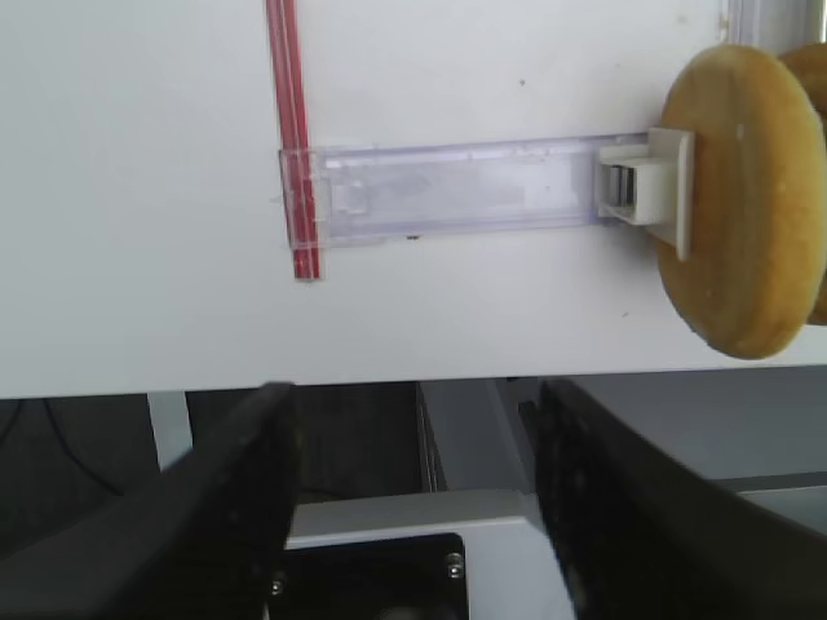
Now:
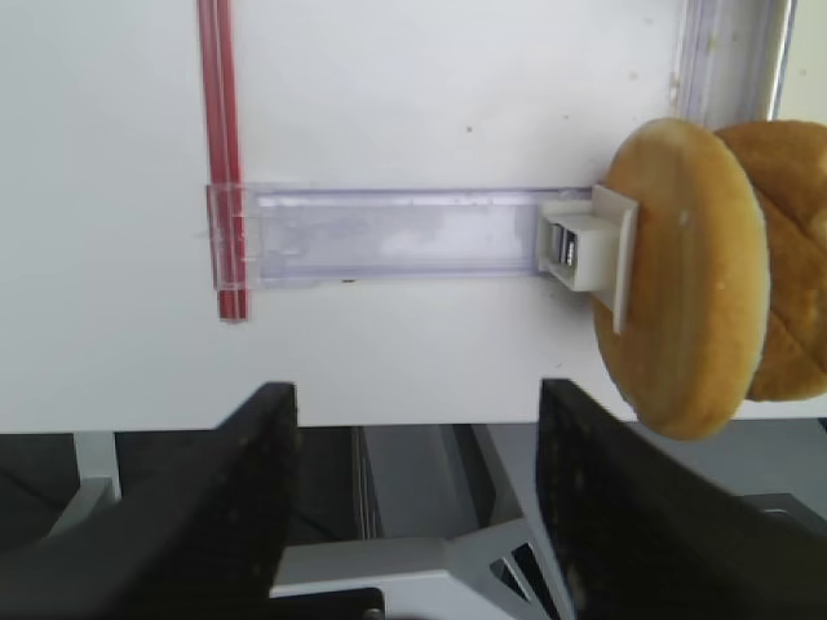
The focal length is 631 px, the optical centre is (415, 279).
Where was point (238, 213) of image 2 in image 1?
[308, 176]
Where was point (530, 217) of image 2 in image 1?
[587, 166]
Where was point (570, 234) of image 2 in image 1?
[628, 170]
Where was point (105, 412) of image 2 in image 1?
[195, 372]
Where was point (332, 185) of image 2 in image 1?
[395, 145]
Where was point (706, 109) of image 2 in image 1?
[758, 46]
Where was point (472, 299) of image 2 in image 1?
[533, 250]
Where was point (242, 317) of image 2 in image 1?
[315, 276]
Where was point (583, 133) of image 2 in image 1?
[636, 79]
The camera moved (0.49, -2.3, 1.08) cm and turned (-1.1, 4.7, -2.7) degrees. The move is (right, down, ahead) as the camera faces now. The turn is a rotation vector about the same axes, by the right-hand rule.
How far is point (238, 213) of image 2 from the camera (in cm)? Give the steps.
Same point in image 1: (308, 176)
Lens distortion: small
With the camera's turn undone = (308, 176) rotated by (1.1, -4.7, 2.7) degrees = (259, 155)
Parallax in y = 155 - 213 = -58 px
Pixels from centre = 155 - 279 = -124 px
Depth = (focal length * move down - pixels from centre * move ahead) / parallax = (631 * (-2.3) - (-124) * 1.08) / (-58) = (-1451.3 - (-133.92)) / (-58) = -1317.38 / (-58) = 22.7 cm
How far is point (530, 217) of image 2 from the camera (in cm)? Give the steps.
Same point in image 1: (587, 166)
Lens distortion: small
With the camera's turn undone = (587, 166) rotated by (1.1, -4.7, 2.7) degrees = (538, 163)
Parallax in y = 163 - 217 = -54 px
Pixels from centre = 163 - 279 = -116 px
Depth = (focal length * move down - pixels from centre * move ahead) / parallax = (631 * (-2.3) - (-116) * 1.08) / (-54) = (-1451.3 - (-125.28)) / (-54) = -1326.02 / (-54) = 24.6 cm
